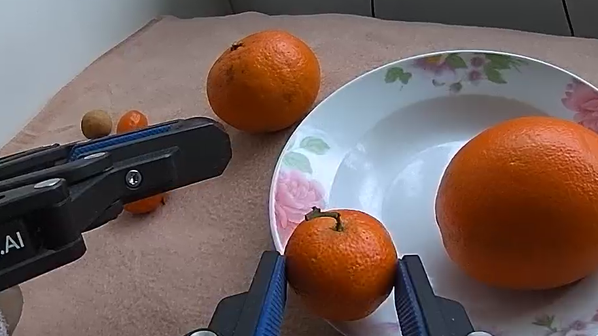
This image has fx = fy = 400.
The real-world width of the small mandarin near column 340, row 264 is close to 3 centimetres.
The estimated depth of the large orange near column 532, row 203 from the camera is 11 centimetres.
